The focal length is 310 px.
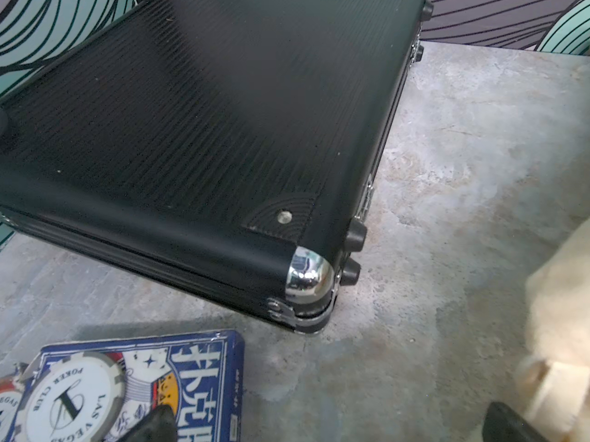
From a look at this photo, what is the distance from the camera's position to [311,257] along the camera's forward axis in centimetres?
12.0

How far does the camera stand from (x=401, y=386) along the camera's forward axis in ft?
0.46

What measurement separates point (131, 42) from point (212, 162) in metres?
0.12

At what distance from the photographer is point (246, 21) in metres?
0.23

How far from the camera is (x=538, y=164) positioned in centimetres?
20.4

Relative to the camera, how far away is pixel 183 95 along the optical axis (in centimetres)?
18.6

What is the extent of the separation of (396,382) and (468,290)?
63 millimetres

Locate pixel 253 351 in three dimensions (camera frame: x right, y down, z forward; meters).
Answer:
(-0.020, 0.062, 0.158)

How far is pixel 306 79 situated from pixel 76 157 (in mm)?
125

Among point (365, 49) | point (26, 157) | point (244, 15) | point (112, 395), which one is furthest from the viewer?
point (244, 15)

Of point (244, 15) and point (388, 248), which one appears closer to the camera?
point (388, 248)

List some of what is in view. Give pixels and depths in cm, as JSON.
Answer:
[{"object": "blue card box", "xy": [199, 400], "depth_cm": 13.4}, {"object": "flat black case", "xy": [190, 124], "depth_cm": 17.2}]

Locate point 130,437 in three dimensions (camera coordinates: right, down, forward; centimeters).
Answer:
(-4.0, 5.0, 7.9)

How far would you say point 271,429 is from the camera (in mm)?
137

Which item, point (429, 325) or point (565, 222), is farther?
point (565, 222)

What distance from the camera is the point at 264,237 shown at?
0.13 meters

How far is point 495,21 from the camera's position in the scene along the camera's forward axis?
0.31m

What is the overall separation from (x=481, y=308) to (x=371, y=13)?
202 mm
